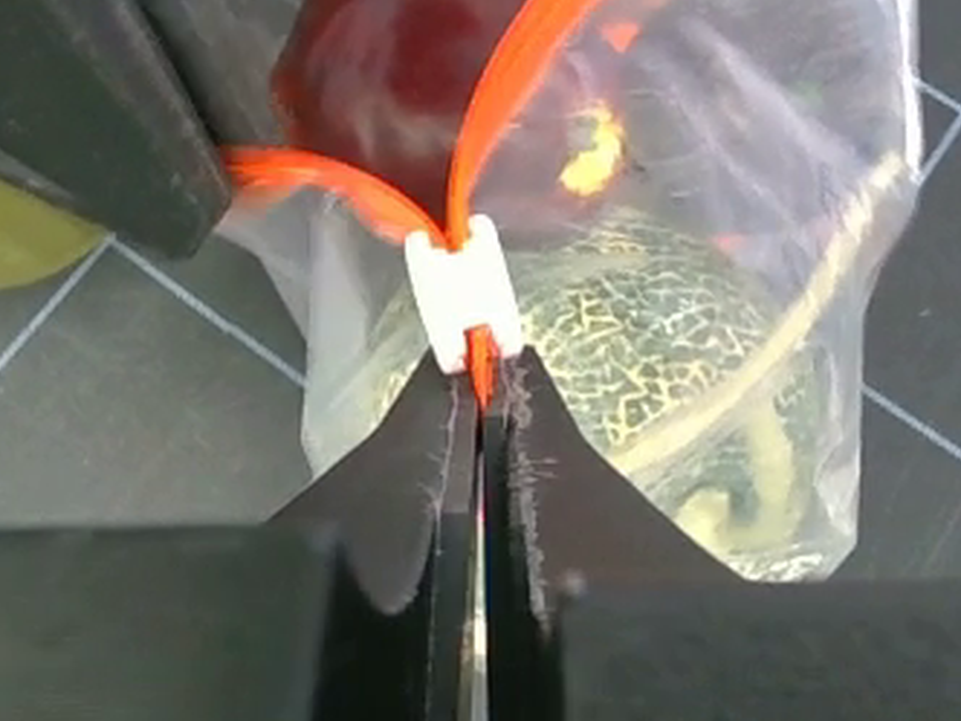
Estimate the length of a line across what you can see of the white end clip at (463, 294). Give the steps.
Real size ≈ 1.1 cm
Edge pixels: (417, 308), (512, 281)
Size in the image = √((512 − 417)² + (308 − 281)²) = 99 px
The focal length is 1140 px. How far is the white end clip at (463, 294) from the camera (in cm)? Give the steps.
Distance = focal length × real size ÷ size in the image = 1140 × 1.1 ÷ 99 = 12.7 cm
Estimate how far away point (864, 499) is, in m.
0.36
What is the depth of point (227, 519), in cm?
36.1
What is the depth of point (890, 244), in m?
0.38
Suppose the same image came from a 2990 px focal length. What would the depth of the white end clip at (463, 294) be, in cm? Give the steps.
Distance = focal length × real size ÷ size in the image = 2990 × 1.1 ÷ 99 = 33.2 cm
